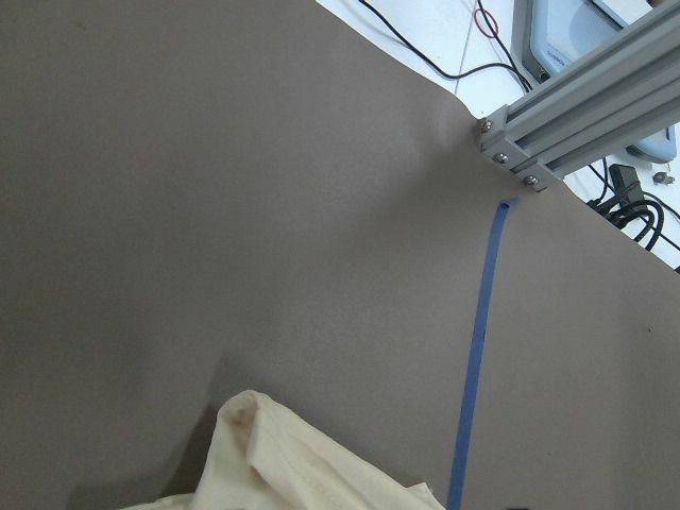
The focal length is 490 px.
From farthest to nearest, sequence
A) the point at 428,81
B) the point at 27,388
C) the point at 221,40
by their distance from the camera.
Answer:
the point at 428,81, the point at 221,40, the point at 27,388

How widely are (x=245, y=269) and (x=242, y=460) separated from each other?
0.089m

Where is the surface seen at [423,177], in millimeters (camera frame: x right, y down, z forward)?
(56, -54, 332)

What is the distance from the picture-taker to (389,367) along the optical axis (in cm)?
27.5

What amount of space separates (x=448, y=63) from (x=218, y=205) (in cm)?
40.9

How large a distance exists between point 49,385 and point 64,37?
16.2 centimetres

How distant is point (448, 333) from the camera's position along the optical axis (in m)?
0.304

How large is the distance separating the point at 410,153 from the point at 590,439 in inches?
9.21

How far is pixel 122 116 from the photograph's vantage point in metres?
0.239

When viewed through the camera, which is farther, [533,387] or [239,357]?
[533,387]

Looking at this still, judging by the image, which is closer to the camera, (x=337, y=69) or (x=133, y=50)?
(x=133, y=50)

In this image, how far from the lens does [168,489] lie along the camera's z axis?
0.204 meters

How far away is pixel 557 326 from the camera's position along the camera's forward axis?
0.359m

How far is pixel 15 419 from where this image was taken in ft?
0.603

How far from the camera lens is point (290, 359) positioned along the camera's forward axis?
247 millimetres

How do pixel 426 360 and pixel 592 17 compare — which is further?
pixel 592 17

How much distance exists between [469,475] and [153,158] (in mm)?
242

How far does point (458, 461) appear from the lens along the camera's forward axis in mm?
280

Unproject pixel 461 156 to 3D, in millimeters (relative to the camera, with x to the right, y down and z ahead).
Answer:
(88, -73, 358)

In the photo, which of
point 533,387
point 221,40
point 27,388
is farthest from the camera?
point 533,387

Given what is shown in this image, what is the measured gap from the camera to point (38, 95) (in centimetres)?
22.2

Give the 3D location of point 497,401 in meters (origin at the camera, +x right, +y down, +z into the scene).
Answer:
(0.098, 0.089, 0.309)

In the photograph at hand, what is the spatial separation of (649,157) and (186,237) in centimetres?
71.7
